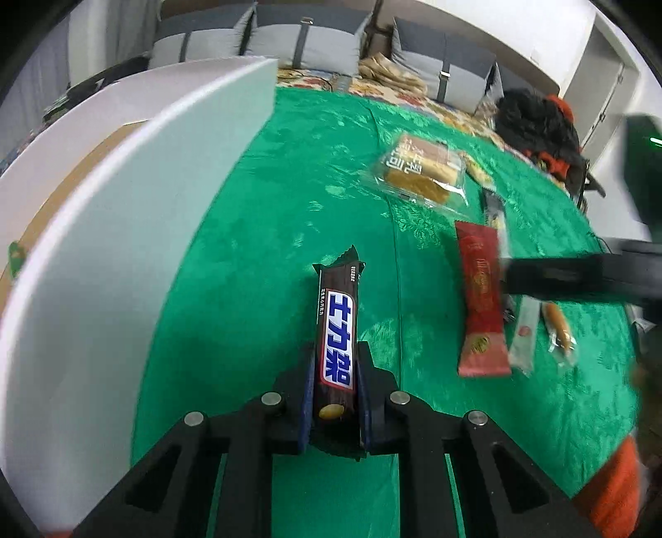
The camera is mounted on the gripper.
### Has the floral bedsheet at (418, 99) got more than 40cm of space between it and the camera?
yes

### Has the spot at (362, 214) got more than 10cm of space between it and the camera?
yes

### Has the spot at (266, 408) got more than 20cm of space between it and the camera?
no

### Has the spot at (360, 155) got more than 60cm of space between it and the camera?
no

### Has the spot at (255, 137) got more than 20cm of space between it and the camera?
yes

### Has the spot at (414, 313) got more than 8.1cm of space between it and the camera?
yes

